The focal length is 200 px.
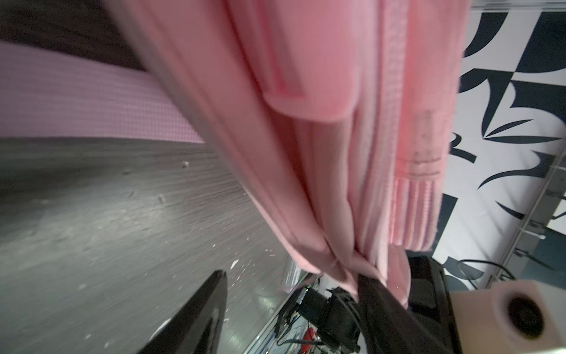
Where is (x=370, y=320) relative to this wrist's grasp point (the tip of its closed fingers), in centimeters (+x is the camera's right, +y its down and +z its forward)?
(3.3, 0.6, -1.4)

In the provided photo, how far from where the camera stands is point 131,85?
0.299ft

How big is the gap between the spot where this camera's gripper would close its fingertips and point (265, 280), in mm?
233

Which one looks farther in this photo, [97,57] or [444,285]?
[444,285]

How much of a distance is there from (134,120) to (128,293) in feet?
0.326

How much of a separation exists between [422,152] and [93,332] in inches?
7.28

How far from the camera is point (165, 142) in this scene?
112 millimetres

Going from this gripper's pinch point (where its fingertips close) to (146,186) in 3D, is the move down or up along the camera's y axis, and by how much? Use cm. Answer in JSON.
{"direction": "up", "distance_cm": 4.2}

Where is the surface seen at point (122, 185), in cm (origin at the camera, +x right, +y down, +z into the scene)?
(-8.6, 0.8, 10.1)

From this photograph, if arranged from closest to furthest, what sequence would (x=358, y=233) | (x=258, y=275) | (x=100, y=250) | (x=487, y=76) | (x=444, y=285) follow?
(x=358, y=233), (x=100, y=250), (x=444, y=285), (x=258, y=275), (x=487, y=76)

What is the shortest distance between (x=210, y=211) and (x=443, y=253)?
0.719 m

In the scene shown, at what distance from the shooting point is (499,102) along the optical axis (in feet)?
1.694

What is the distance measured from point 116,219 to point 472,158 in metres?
0.750

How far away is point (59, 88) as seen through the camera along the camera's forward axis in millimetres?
74

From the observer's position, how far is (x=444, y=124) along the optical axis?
0.201ft

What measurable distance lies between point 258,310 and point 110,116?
0.320 meters

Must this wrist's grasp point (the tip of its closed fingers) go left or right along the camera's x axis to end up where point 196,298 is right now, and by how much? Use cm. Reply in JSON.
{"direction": "left", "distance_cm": 3.4}

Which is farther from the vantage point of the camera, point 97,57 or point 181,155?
point 181,155

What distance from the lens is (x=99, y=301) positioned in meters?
0.109

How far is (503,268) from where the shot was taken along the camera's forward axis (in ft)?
1.692

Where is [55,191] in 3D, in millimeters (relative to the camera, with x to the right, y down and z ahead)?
(-97, 9, 82)

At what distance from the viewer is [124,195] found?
0.338ft

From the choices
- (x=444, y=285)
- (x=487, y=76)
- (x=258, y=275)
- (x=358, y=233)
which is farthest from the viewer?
(x=487, y=76)

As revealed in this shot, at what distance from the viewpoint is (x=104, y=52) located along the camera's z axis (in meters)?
0.081

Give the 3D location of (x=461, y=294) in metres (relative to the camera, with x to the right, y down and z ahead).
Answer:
(0.144, 0.099, 0.166)

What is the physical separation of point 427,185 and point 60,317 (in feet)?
0.571

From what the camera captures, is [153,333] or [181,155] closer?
[181,155]
